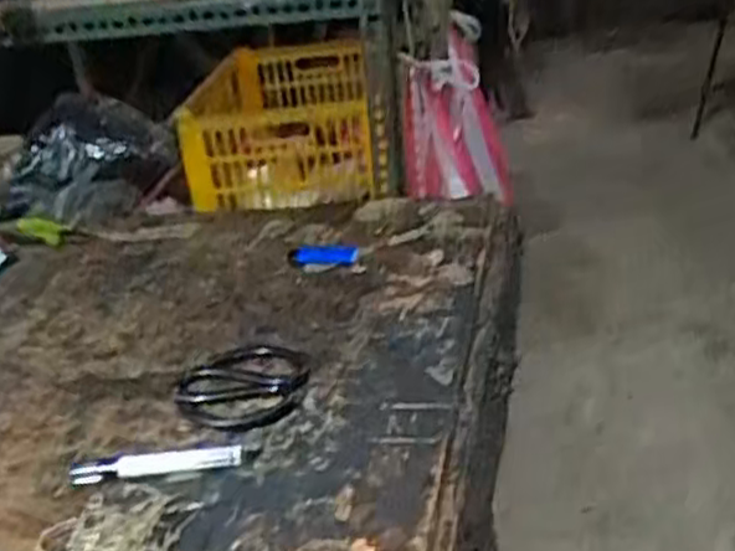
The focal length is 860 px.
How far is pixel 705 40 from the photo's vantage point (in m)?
2.626

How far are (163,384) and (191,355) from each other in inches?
1.75

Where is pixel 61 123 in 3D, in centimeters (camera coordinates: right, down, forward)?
(-46.2, -23.0, 131.4)

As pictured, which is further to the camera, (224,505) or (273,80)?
(273,80)

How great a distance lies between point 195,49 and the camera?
4.842 feet

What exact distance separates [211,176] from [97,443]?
529mm

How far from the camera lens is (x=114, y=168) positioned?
4.300 feet

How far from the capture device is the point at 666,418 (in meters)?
1.577

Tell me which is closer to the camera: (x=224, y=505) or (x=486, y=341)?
(x=224, y=505)

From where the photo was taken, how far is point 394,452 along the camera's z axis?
634 mm

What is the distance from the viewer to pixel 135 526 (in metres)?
0.606

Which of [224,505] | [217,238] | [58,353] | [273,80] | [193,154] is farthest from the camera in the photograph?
[273,80]

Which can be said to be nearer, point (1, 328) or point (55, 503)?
point (55, 503)

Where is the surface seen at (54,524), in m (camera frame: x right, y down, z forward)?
(-0.226, 0.180, 0.628)

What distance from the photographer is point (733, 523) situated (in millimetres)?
1450

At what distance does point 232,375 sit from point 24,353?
0.818ft

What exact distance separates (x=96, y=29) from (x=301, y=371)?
53.8 cm

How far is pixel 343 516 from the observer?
1.919ft

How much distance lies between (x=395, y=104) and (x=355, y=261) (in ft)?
0.806

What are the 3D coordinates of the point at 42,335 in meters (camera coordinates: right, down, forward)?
(-0.329, 0.061, 0.883)

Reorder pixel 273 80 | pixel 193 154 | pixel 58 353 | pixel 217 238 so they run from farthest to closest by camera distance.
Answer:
pixel 273 80 → pixel 193 154 → pixel 217 238 → pixel 58 353

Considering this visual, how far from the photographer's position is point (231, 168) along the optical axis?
1.172 m

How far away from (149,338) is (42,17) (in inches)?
17.38
